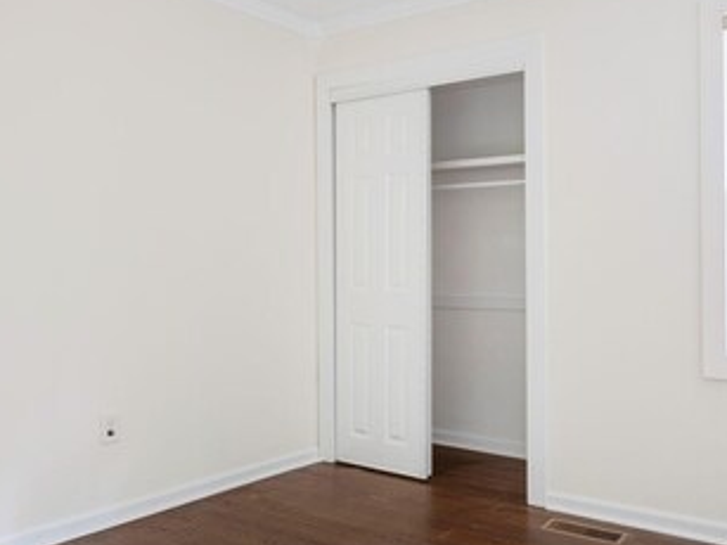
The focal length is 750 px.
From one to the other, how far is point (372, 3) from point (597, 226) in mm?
1765

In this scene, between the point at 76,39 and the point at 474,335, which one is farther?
the point at 474,335

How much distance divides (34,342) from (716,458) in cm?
288

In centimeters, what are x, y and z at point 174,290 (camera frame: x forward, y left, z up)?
(373, 91, -9)

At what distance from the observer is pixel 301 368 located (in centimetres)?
440

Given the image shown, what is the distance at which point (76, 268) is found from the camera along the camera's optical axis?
3.36 meters

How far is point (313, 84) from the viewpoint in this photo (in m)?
4.49

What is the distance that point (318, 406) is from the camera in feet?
14.7

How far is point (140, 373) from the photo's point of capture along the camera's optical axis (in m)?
3.59

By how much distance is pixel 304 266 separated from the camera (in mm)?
4434

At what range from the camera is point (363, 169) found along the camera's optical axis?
4.31 meters

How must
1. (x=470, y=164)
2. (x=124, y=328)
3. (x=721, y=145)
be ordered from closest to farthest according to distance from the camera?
(x=721, y=145), (x=124, y=328), (x=470, y=164)

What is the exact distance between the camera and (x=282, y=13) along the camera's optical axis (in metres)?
4.23

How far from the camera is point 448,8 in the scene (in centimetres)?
388

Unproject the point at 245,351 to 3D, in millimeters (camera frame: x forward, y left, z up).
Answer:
(4069, 620, -427)

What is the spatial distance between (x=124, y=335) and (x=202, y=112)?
1.17 metres

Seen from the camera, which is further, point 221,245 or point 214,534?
point 221,245

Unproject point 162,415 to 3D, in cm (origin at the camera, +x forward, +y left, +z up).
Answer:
(368, 95, -69)

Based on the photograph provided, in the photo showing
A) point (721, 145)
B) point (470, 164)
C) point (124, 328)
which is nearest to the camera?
point (721, 145)

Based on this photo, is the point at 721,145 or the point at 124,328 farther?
the point at 124,328

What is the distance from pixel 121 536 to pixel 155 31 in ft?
7.57

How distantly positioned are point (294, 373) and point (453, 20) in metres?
2.13

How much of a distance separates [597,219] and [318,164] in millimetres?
1788
